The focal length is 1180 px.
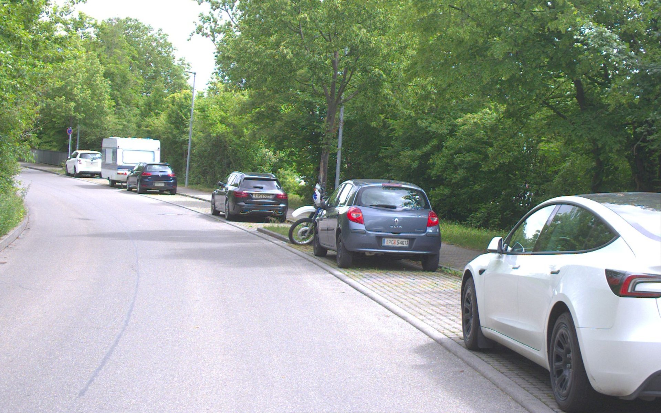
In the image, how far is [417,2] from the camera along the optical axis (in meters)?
23.1

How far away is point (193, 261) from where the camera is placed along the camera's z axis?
20.8 m

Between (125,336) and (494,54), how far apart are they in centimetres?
1206

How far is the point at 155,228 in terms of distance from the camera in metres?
30.2

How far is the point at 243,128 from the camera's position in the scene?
56.2 m

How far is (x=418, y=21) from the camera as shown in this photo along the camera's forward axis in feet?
78.2

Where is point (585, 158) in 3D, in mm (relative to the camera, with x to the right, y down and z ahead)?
(6008, -1013, 27532)

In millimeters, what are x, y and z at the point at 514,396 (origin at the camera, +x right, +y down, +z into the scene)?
(1355, 1400, 8560)

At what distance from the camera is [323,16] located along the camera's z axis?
1059 inches

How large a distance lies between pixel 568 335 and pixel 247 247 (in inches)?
661

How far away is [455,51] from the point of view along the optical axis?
74.7ft

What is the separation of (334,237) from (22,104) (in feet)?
27.9

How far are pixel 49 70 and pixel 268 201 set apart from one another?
1009cm

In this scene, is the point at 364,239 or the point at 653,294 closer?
the point at 653,294

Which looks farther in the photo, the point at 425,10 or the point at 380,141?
the point at 380,141

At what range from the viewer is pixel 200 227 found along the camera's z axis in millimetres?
30557

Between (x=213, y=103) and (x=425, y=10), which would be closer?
(x=425, y=10)

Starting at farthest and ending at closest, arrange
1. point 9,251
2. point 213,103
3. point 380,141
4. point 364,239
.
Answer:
point 213,103 → point 380,141 → point 9,251 → point 364,239

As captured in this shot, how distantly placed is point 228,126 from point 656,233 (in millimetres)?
47694

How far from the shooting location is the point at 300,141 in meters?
44.9

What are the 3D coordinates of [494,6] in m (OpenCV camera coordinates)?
(2.90, -3.39, 20.59)

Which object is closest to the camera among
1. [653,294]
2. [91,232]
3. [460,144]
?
[653,294]

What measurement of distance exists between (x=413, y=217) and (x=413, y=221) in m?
0.06
